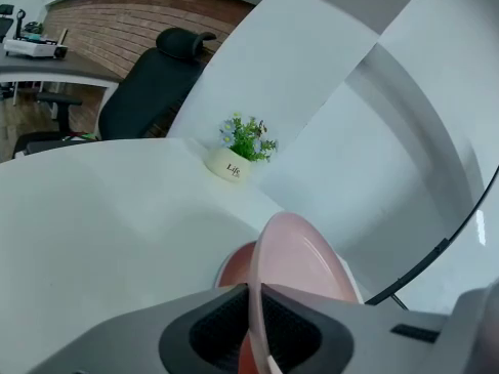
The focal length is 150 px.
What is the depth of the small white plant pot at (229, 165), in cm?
41.0
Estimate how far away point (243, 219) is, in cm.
33.1
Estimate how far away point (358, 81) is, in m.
0.465
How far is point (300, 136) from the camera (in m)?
0.618
